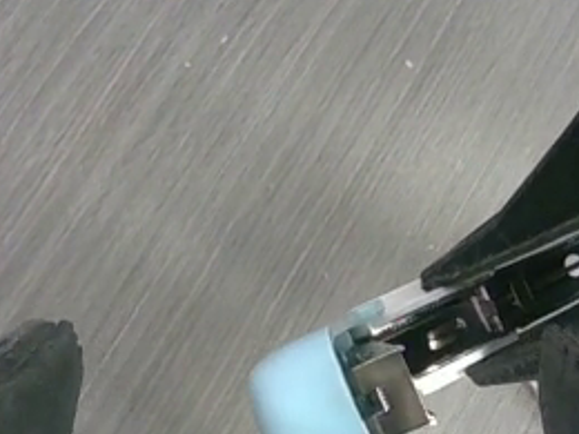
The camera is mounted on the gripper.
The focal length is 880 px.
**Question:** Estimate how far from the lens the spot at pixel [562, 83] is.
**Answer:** 44.0 centimetres

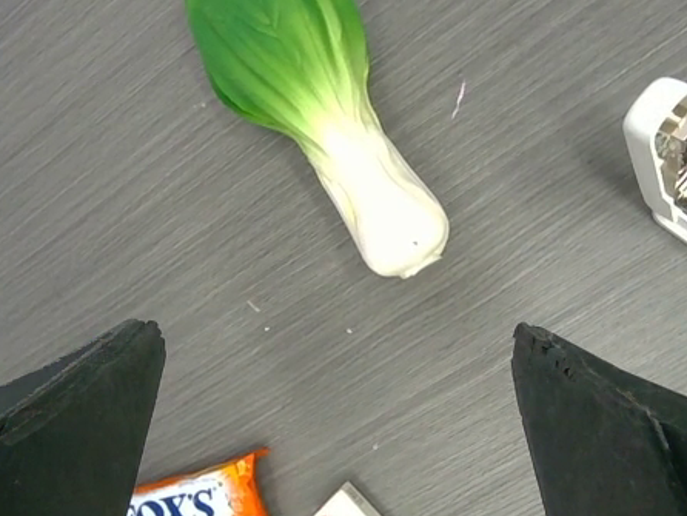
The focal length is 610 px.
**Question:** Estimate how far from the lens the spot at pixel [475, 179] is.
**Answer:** 36.7 centimetres

